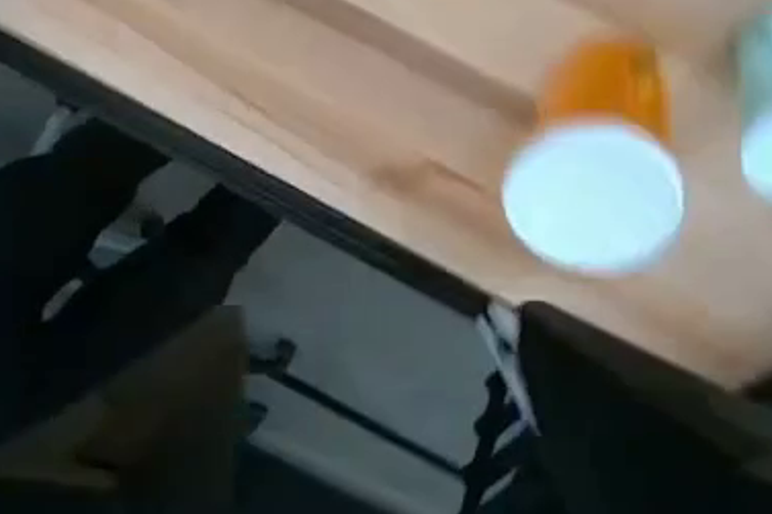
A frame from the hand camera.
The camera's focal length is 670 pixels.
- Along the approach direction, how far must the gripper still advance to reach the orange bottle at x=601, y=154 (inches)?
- About 2.6in.
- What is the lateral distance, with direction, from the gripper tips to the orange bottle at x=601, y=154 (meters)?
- 0.058m right or so.
